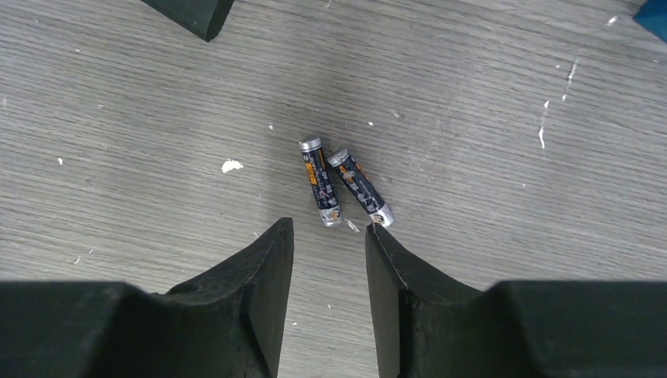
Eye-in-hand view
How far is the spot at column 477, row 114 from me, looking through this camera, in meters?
About 0.150 m.

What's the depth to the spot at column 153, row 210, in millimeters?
That's 170 mm.

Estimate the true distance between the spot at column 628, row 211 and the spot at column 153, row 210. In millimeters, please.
234 mm

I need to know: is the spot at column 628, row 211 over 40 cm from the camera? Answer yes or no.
no

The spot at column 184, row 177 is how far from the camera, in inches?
Somewhere near 6.4 in.

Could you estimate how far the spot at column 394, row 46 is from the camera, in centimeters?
14.1 cm or so.

